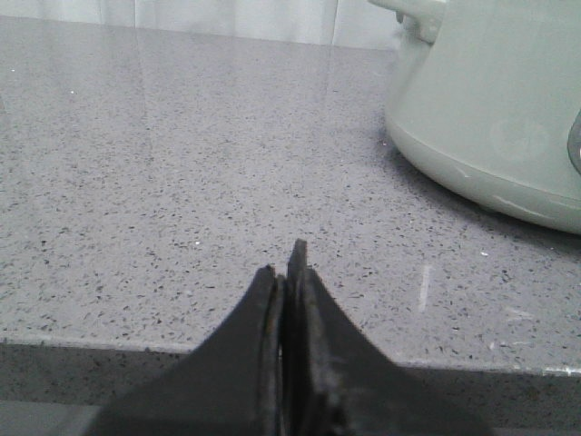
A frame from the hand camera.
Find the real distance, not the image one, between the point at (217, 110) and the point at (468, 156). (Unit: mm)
About 247 mm
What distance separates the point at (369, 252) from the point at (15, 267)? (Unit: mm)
About 177 mm
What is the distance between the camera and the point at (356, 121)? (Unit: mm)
About 431 mm
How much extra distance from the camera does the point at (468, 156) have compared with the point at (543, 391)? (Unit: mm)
About 75 mm
